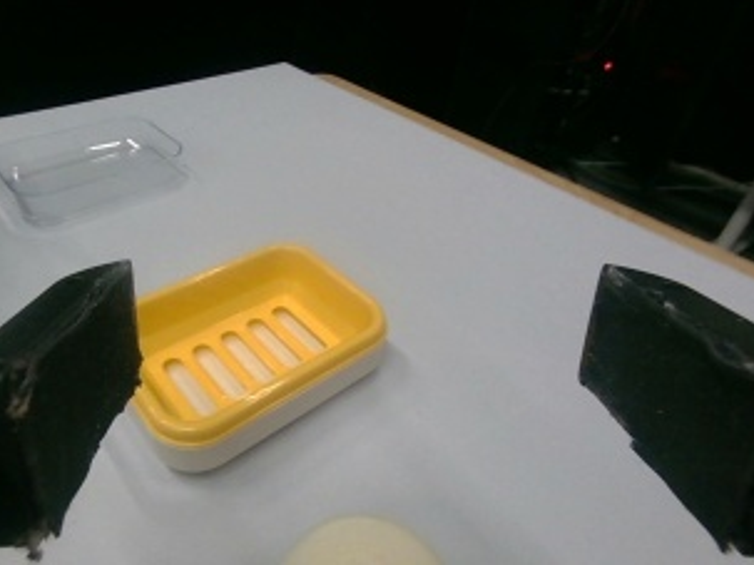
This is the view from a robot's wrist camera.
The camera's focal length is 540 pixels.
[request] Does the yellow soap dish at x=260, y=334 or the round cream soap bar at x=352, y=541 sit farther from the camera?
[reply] the yellow soap dish
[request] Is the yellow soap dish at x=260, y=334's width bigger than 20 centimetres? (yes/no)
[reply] no
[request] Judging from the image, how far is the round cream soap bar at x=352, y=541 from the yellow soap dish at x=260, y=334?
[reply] approximately 13.5 centimetres
